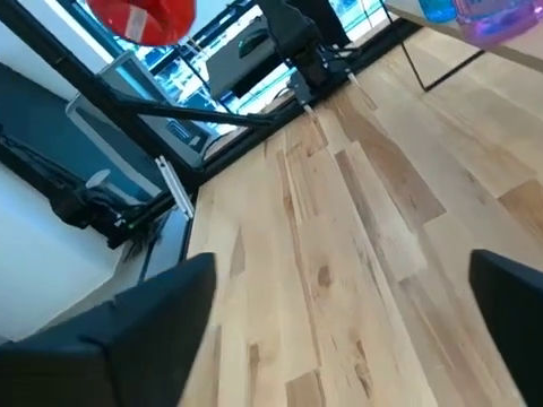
**Question:** What's the depth of the spot at [384, 98] in this frame in m?
**Answer:** 0.600 m from the camera.

**Question:** How far is the spot at [522, 273] from where the picture was taken in m?
**Answer:** The camera is 0.082 m from the spot at [522, 273].

**Question:** which one closer to camera, the spot at [358, 55] or the spot at [198, 188]?
**Answer:** I'd say the spot at [358, 55].

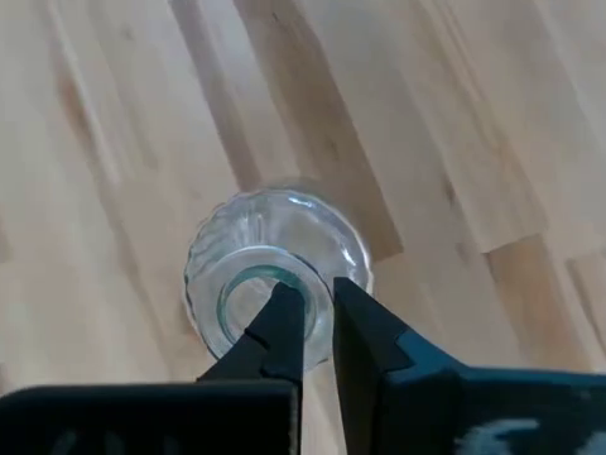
**Question:** What's the depth of the spot at [130, 272] in this frame in m?
**Answer:** 0.288 m from the camera.

**Question:** How far is the spot at [299, 143] from where the picture was taken in m?
**Answer:** The camera is 0.281 m from the spot at [299, 143].

**Question:** which one closer to camera, the spot at [472, 271] or the spot at [292, 242]?
**Answer:** I'd say the spot at [292, 242].

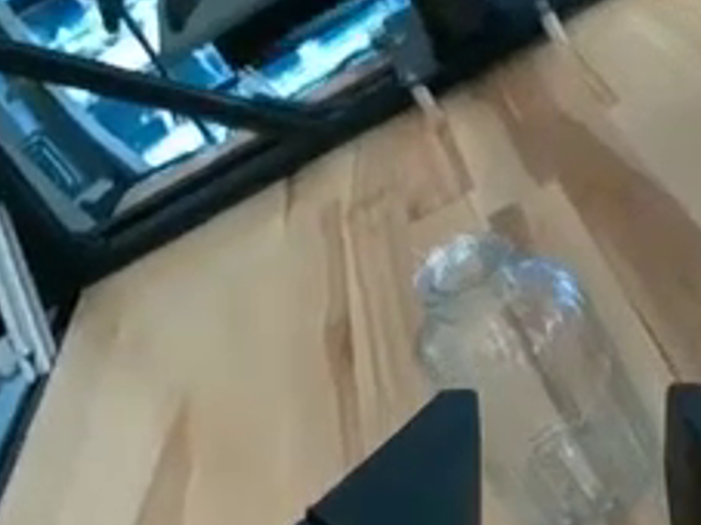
**Question:** What's the depth of the spot at [387, 214] in this frame in m?
**Answer:** 0.625 m from the camera.

**Question:** How far is the spot at [347, 341] from where the picture was taken in m?
**Answer:** The camera is 0.524 m from the spot at [347, 341].

**Question:** which one closer to camera, the spot at [264, 20] or the spot at [4, 288]?
**Answer:** I'd say the spot at [4, 288].

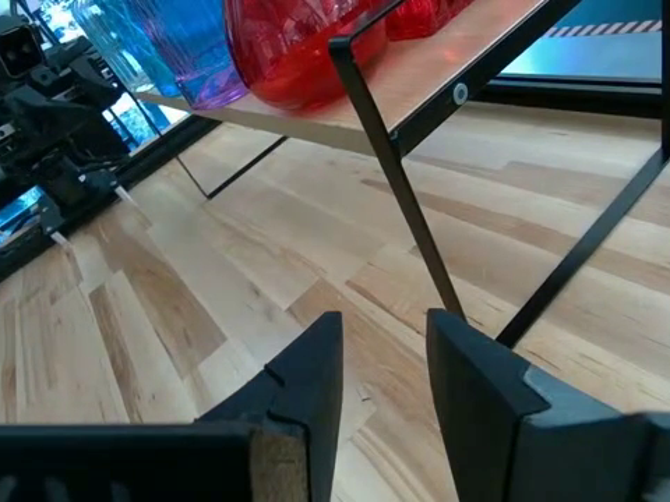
**Question:** What's the depth of the spot at [585, 251] in this frame in m?
**Answer:** 0.262 m from the camera.

**Question:** How far is the spot at [265, 75] from where the picture was taken in m?
**Answer:** The camera is 0.194 m from the spot at [265, 75].

**Question:** which one closer to camera, the spot at [465, 367] or the spot at [137, 55]?
**Answer:** I'd say the spot at [465, 367].

